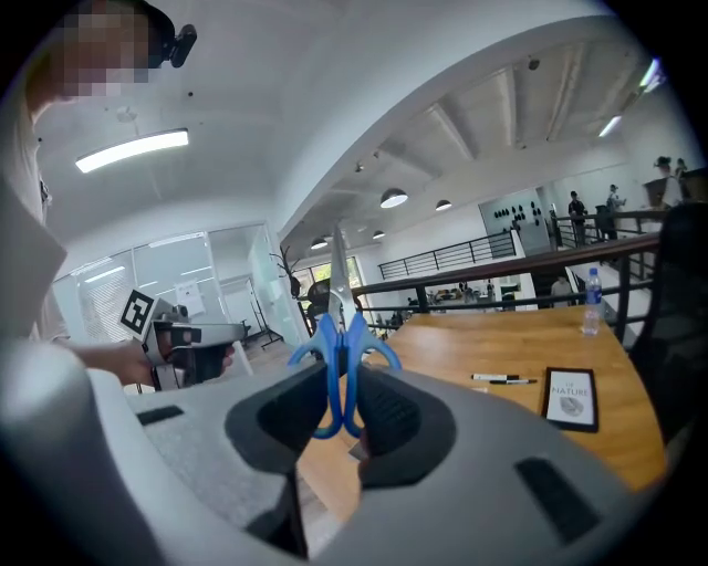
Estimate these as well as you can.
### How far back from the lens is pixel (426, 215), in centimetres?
About 595.7 centimetres

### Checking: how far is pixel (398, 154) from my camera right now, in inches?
About 140.5 inches

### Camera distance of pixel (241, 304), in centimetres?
About 440.7 centimetres

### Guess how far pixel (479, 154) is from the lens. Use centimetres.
About 386.0 centimetres

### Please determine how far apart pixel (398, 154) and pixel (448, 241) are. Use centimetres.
About 389.5 centimetres

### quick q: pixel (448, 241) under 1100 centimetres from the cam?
Yes

